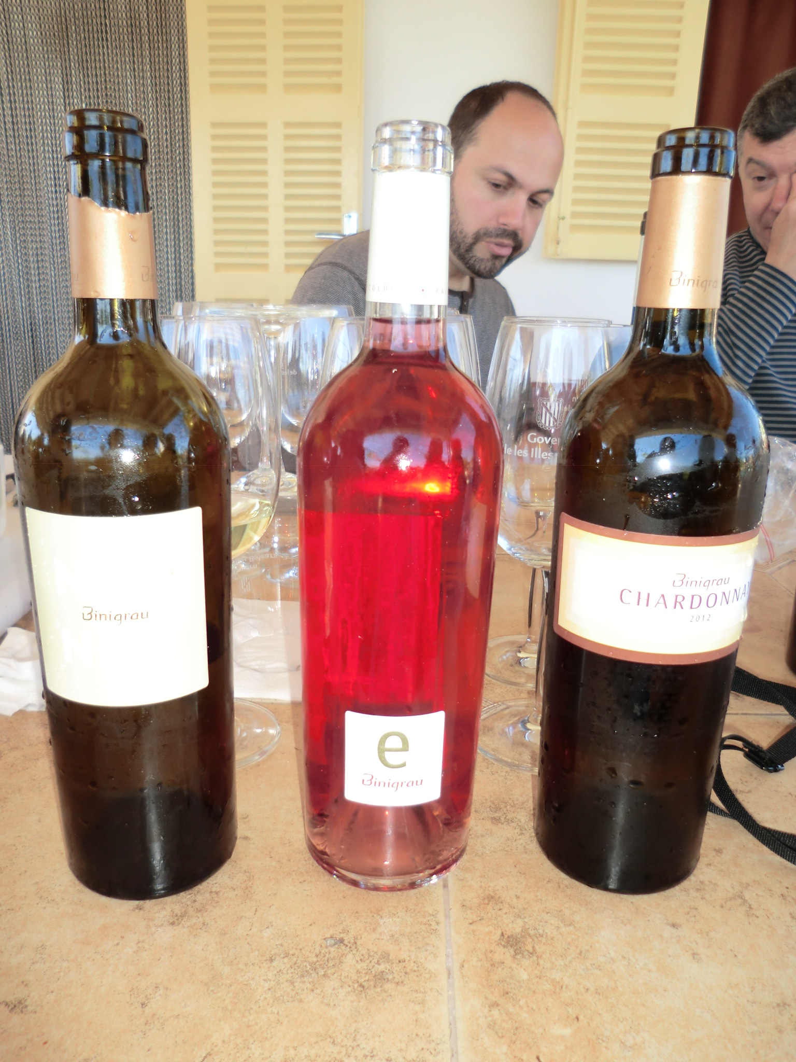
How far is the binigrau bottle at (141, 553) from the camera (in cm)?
34.0
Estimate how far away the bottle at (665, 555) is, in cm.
34.8
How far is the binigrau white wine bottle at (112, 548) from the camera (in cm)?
34.0
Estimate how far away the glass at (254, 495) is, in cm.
44.3
